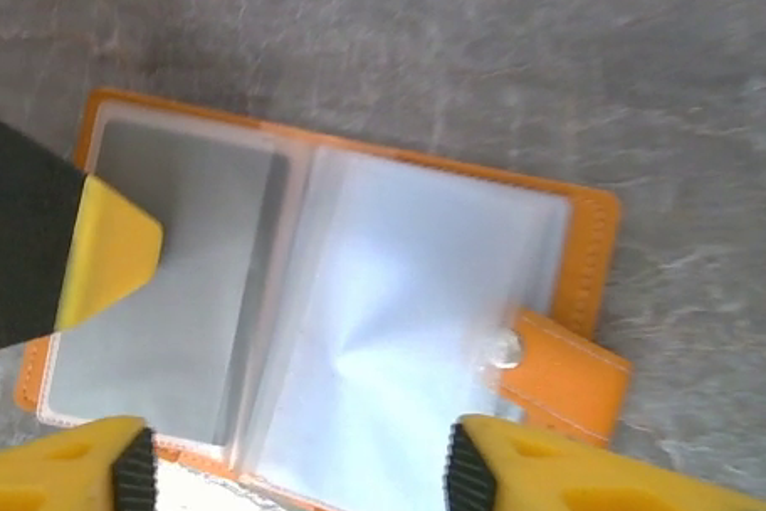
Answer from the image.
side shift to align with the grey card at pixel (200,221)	left: 1.2 in
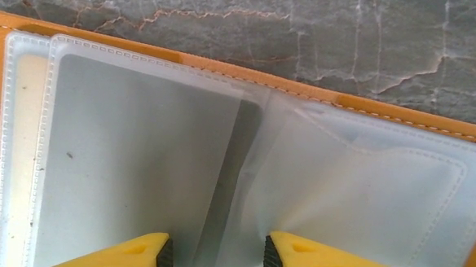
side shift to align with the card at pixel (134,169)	left: 1.0 in
